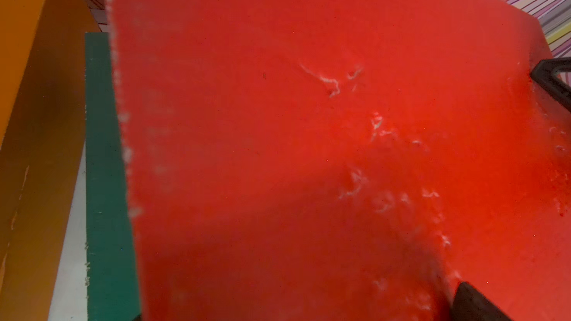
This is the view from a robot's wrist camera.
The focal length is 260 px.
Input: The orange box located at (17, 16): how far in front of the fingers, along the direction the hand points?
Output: Looks like 7.1 in.
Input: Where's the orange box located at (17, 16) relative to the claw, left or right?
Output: It's left for the orange box located at (17, 16).
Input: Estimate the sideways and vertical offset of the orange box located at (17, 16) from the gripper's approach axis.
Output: Move 9.9 in left and 3.3 in up.
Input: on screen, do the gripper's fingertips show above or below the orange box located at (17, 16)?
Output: In the image, the gripper's fingertips are below the orange box located at (17, 16).
